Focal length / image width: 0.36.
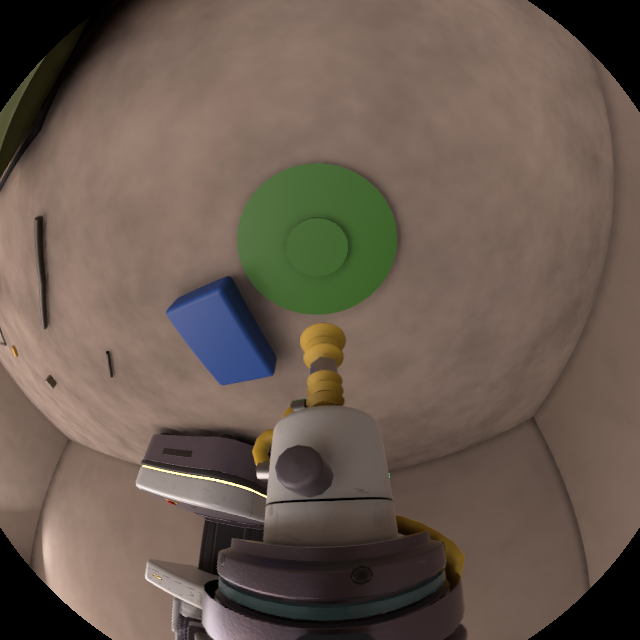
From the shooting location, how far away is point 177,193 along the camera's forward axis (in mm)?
246

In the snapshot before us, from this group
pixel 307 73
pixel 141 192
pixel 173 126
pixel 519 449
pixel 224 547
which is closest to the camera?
pixel 307 73

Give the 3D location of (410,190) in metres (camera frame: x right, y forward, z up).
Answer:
(0.120, 0.256, 0.172)

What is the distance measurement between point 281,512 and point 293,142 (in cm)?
32.1

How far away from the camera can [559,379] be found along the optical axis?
1.799ft

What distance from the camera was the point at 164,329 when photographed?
0.380m

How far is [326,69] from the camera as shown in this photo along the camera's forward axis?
160 millimetres

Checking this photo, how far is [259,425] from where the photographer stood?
22.44 inches

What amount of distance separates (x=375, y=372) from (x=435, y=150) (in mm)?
405

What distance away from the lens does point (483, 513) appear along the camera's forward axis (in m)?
0.522

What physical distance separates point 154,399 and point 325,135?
740mm

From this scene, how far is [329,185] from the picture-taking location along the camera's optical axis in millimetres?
247

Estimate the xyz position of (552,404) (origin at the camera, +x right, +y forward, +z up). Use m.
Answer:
(1.017, 0.583, -0.370)

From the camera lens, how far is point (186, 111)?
17.7 centimetres

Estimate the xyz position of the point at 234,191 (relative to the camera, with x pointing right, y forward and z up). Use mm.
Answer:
(-112, 254, 168)

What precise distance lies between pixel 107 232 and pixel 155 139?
0.610ft

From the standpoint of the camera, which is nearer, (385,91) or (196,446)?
(385,91)

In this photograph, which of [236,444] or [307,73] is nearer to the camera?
[307,73]

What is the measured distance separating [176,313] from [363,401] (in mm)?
429

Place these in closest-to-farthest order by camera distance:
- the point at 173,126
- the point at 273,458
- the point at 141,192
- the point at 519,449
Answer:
1. the point at 273,458
2. the point at 173,126
3. the point at 141,192
4. the point at 519,449

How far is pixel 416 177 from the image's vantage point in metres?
0.245

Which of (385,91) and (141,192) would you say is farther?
(141,192)

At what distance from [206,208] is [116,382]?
630 mm
